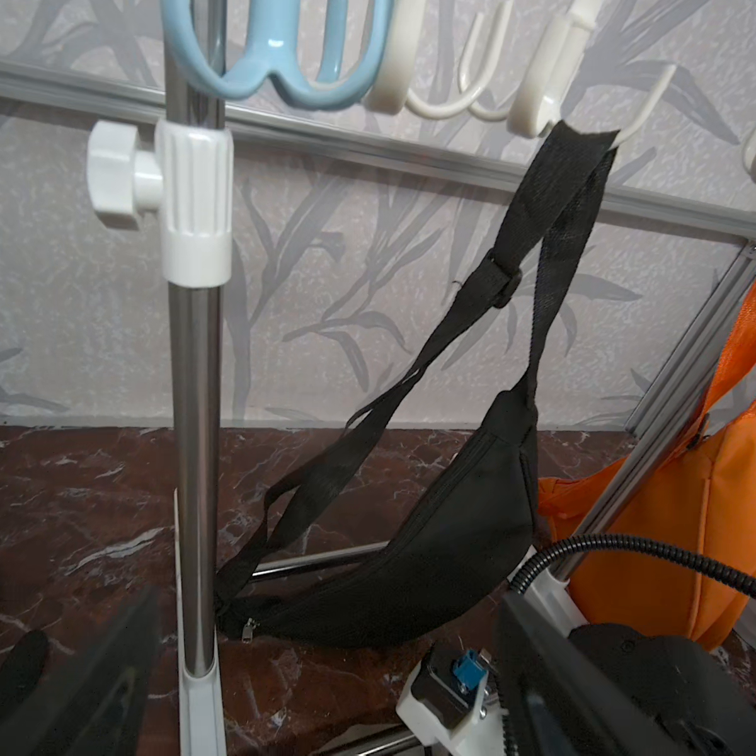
Check whether the pale blue hook @ 268,58 lies right of the TCP. (yes/no)
no
How far across, left or right, is the orange bag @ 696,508 from the jaws? Tell me briefly.
Approximately 296 millimetres right.
Does the white hook @ 389,96 lie on the left-hand or right-hand side of the gripper? Tell me briefly.
Right, no doubt.
up/down in my cam frame to face the white hook @ 389,96
Tell me briefly.
Up from the camera's view.
Gripper vs the pale blue hook @ 268,58 in the camera picture: move up or move down to point straight at it? Tell me briefly.
Up, as the camera sees it.
How far past the fingertips, in the pointing direction, is the pale blue hook @ 268,58? Tell me briefly.
Approx. 95 millimetres.
